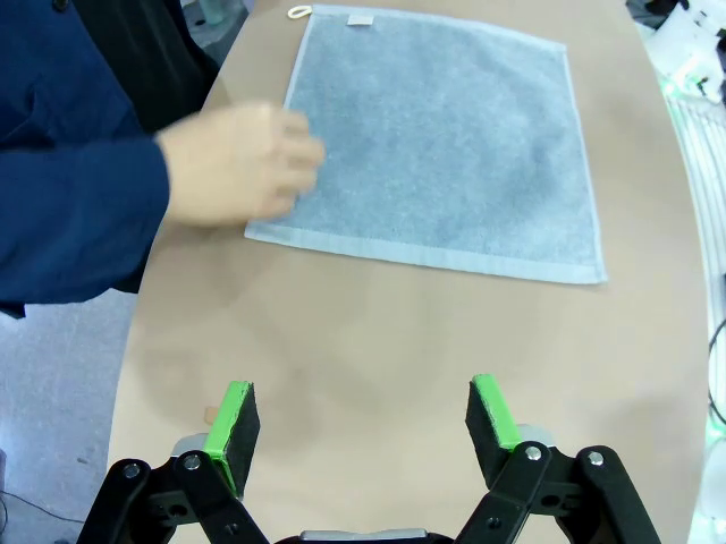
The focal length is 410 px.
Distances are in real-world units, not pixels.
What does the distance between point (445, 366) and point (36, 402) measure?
5.169ft

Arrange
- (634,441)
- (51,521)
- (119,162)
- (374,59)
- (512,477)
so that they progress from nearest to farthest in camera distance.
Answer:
1. (512,477)
2. (119,162)
3. (634,441)
4. (374,59)
5. (51,521)

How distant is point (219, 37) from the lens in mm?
1067

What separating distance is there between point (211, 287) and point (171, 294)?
1.60 inches

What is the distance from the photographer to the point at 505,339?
341mm

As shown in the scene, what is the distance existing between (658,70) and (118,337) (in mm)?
1691

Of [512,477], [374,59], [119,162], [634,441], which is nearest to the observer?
[512,477]

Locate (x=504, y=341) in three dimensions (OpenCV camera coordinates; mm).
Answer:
(123, 54, 340)

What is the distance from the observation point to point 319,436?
318mm

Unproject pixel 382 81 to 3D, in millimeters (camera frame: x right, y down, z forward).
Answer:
(23, -222, 423)

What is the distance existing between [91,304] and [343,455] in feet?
4.425

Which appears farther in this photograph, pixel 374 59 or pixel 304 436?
pixel 374 59

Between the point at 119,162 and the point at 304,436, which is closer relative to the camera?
the point at 119,162

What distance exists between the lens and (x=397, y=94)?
16.39 inches

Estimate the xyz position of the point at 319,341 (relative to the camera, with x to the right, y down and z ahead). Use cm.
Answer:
(-3.6, 5.2, 34.1)

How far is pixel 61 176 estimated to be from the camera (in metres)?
0.205

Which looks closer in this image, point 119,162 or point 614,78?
point 119,162

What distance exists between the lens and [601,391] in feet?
1.066

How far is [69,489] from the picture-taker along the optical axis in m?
1.065

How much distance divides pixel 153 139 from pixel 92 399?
1.305 metres

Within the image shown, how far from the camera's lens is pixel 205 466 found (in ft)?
0.298

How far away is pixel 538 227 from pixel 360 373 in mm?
218

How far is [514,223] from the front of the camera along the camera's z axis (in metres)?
0.372
